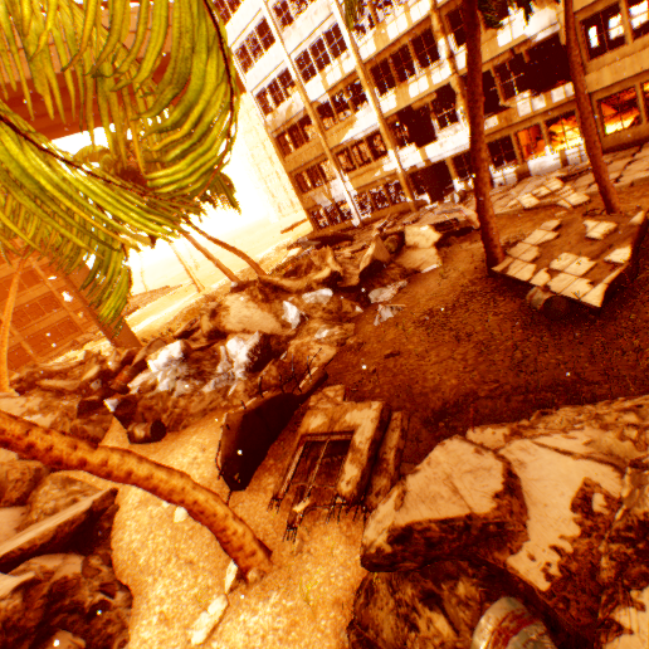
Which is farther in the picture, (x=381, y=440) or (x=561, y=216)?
(x=561, y=216)

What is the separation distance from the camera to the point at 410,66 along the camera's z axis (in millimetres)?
24728

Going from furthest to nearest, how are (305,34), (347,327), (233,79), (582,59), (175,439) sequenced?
(305,34)
(582,59)
(347,327)
(175,439)
(233,79)

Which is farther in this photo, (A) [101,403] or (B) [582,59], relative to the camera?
(B) [582,59]

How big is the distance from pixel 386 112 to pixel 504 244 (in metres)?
14.3

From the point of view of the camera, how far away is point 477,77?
29.8ft

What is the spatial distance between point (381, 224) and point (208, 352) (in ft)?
48.1

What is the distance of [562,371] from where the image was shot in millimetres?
6918

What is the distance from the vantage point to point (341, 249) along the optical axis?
2235 cm

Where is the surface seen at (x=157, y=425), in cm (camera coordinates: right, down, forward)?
(-425, 258, 1048)

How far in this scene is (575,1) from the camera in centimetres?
1488

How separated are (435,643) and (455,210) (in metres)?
14.3

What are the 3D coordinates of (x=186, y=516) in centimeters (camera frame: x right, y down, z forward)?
(-228, 319, 682)

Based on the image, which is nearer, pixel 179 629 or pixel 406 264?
pixel 179 629

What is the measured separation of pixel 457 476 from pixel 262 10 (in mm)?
29449

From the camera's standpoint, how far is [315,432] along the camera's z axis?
6.48 meters

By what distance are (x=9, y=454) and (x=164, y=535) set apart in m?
8.10

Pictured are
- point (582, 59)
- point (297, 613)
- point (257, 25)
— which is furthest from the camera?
point (257, 25)

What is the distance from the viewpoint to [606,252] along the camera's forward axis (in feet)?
27.7

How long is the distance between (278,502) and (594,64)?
64.8 ft

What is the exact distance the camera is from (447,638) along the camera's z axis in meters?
3.63

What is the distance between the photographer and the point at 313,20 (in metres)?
22.6

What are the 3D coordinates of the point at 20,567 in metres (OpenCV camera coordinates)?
(-4.39, 3.52, 6.03)
